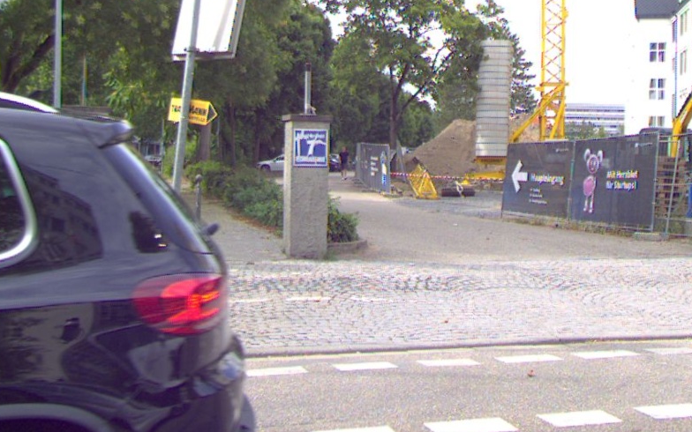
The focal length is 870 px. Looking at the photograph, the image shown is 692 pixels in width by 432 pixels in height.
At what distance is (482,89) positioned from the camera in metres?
38.6

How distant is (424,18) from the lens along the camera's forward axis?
39231 millimetres

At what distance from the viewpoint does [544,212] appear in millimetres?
20680

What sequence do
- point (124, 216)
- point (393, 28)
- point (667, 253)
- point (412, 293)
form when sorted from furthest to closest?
point (393, 28)
point (667, 253)
point (412, 293)
point (124, 216)

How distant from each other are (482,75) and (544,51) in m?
3.57

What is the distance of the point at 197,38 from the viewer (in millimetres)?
7858

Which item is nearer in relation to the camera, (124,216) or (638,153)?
(124,216)

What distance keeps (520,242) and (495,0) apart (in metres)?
28.8

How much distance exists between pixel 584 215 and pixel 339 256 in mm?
8690

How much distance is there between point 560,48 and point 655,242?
26.6 metres

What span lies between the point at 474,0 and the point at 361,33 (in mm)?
6602

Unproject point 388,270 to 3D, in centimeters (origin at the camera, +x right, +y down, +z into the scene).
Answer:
(55, 65, 1112)

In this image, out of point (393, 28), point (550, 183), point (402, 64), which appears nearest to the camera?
point (550, 183)

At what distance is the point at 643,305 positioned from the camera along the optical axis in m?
9.77

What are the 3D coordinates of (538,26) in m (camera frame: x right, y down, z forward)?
(8.82, -8.33, 38.90)

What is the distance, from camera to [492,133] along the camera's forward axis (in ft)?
127

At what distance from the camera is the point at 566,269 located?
11.9 meters

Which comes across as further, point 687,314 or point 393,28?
point 393,28

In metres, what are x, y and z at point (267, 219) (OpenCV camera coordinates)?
(-0.26, 0.01, 2.88)

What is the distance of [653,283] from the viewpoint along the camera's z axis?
1097 cm

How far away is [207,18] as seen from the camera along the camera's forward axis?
25.7ft

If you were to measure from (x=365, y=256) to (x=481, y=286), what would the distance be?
219 centimetres

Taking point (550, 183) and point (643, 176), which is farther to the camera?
point (550, 183)
